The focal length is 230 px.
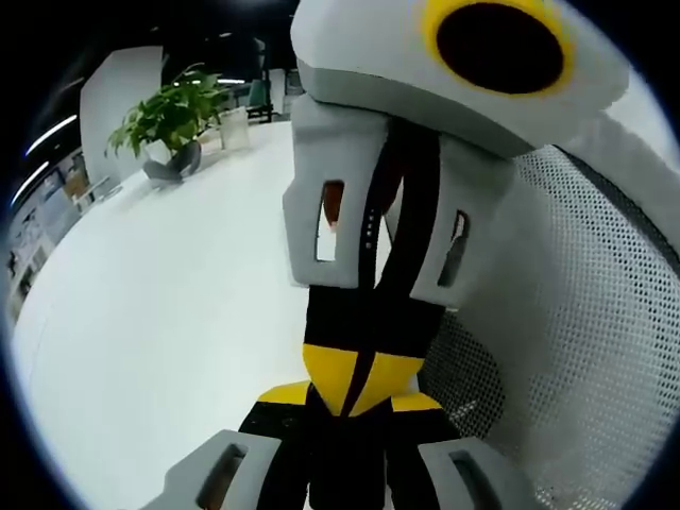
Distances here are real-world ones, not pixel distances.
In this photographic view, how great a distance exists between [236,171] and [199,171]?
0.15 meters

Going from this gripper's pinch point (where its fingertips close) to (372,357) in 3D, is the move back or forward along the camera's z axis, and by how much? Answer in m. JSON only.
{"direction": "back", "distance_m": 0.031}

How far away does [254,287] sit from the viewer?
187 millimetres

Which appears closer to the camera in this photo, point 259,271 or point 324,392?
point 324,392

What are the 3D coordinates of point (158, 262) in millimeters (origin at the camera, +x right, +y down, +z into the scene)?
(-237, -11, 202)

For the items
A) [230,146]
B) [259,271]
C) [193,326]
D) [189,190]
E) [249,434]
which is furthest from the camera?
[230,146]

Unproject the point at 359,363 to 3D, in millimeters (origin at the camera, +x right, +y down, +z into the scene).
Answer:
(4, 40, 93)

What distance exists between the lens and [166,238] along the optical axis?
23.7 centimetres

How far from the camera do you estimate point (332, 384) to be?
9.5 centimetres

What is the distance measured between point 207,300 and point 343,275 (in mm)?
159

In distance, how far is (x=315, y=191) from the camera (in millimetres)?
70

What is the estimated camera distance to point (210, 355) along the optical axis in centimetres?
13.6

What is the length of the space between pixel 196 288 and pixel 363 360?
180mm

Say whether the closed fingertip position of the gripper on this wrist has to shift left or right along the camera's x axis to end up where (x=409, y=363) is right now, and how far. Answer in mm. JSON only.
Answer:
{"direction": "right", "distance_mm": 29}

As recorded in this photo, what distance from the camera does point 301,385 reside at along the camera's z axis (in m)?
0.10

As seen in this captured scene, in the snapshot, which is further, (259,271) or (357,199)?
(259,271)

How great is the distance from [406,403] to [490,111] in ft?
0.37

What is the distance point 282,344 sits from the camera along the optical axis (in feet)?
0.49

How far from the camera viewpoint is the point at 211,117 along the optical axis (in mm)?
452

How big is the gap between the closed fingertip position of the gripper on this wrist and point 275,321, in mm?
69

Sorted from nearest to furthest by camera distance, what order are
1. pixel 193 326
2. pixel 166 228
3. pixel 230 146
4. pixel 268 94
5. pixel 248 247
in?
pixel 193 326, pixel 248 247, pixel 166 228, pixel 230 146, pixel 268 94

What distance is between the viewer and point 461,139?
2.38 inches

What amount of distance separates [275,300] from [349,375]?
0.11 m

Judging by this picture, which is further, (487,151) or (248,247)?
(248,247)

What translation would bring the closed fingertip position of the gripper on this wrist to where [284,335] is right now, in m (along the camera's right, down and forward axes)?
(-0.047, -0.004, 0.032)

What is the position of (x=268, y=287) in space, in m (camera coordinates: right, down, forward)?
(-0.073, 0.014, 0.188)
